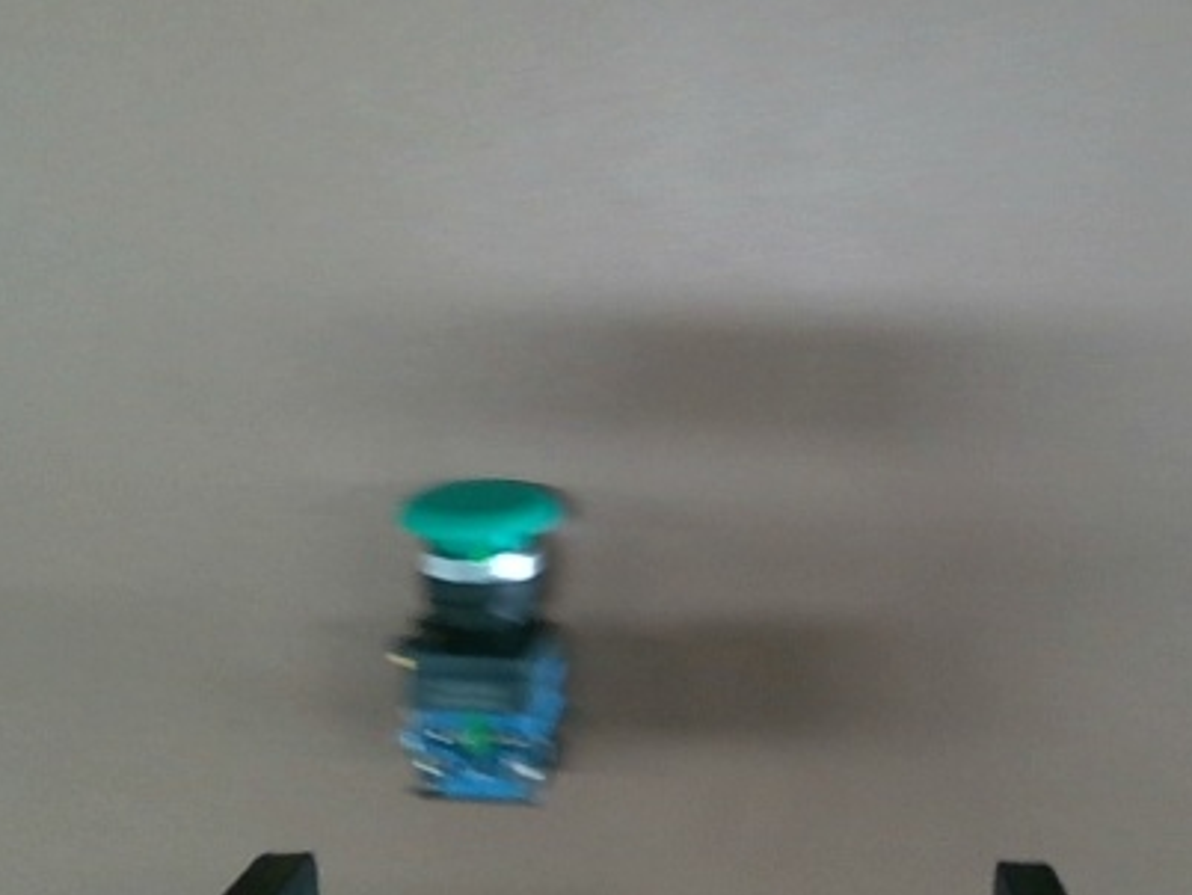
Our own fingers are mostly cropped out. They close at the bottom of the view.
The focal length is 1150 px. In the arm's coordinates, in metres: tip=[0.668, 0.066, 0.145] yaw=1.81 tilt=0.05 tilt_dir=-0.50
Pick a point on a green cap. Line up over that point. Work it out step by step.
Green cap: pixel (475, 520)
Spot straight below the gripper: (715, 608)
Offset right in the picture: about -0.056 m
Offset up in the picture: about 0.032 m
Picture right, in the arm's axes = (cos(yaw), sin(yaw)) = (cos(1.81), sin(1.81)) = (-0.237, 0.972)
Picture up, in the arm's axes = (-sin(yaw), cos(yaw)) = (-0.972, -0.237)
Move = offset right * picture right + offset up * picture up = -0.056 * (-0.237, 0.972) + 0.032 * (-0.972, -0.237) = (-0.018, -0.062) m
New position = tip + move = (0.668, 0.066) + (-0.018, -0.062) = (0.650, 0.004) m
Distance to move = sqrt((-0.018)^2 + (-0.062)^2) = 0.065 m
Lined up to begin with (within 0.02 m)? 0.065 >= 0.02, so no
